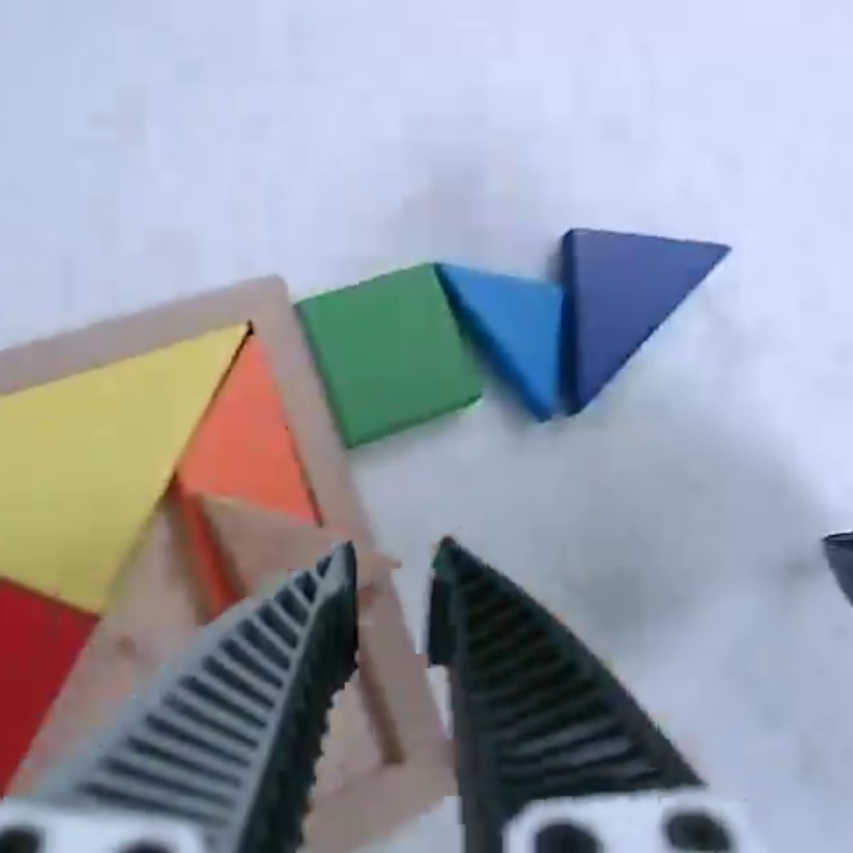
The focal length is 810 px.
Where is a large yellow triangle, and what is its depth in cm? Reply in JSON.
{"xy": [48, 470], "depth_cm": 16.1}
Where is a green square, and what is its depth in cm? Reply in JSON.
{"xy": [388, 352], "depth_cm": 18.0}
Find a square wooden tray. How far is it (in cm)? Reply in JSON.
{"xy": [48, 356], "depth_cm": 16.6}
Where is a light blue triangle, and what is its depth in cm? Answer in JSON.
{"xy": [518, 327], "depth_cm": 18.9}
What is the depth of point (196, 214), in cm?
18.5
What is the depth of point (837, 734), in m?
0.191
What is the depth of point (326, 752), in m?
0.168
